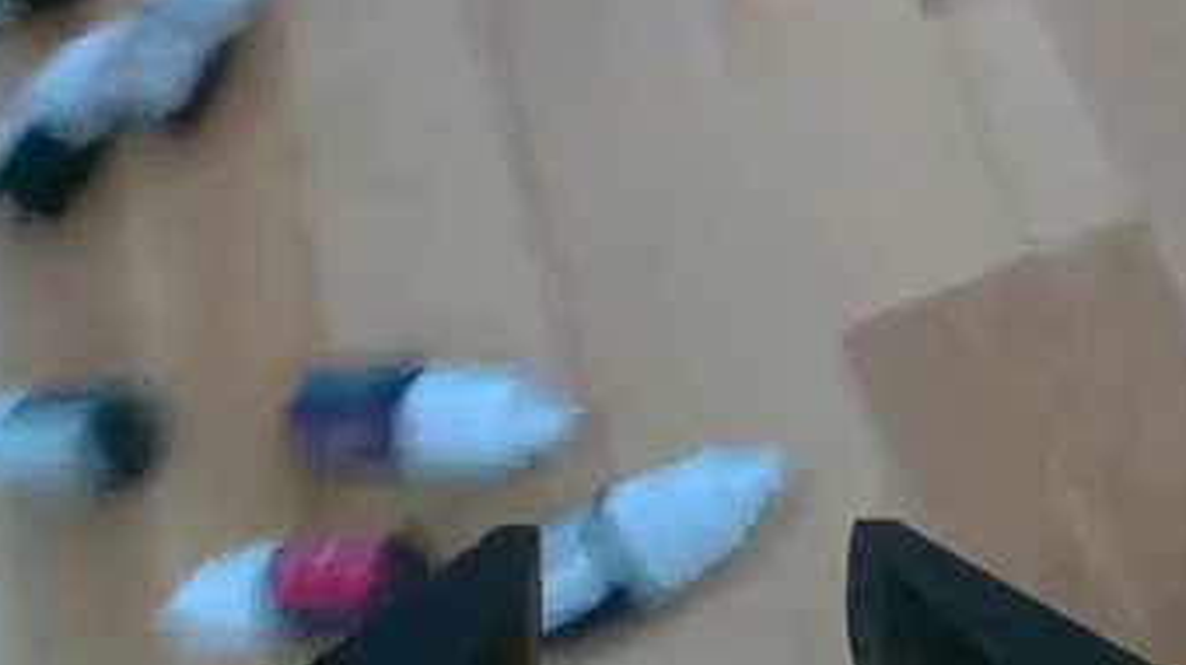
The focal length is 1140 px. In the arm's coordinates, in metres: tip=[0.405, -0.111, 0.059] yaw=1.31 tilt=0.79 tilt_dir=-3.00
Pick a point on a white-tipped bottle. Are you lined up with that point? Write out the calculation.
White-tipped bottle: pixel (662, 519)
Going straight down, the gripper lands at: (829, 658)
Gap right in the image ≈ -0.020 m
Gap up in the image ≈ 0.020 m
Image right, in the arm's axes = (cos(yaw), sin(yaw)) = (cos(1.31), sin(1.31)) = (0.258, 0.966)
Image up, in the arm's axes = (-sin(yaw), cos(yaw)) = (-0.966, 0.258)
Move = gap right × image right + gap up × image up = -0.020 × (0.258, 0.966) + 0.020 × (-0.966, 0.258) = (-0.024, -0.014) m
New position = tip + move = (0.405, -0.111) + (-0.024, -0.014) = (0.381, -0.125) m
Distance to move = √((-0.024)² + (-0.014)²) = 0.028 m
Lined up (within 0.02 m)? 0.028 ≥ 0.02, so no
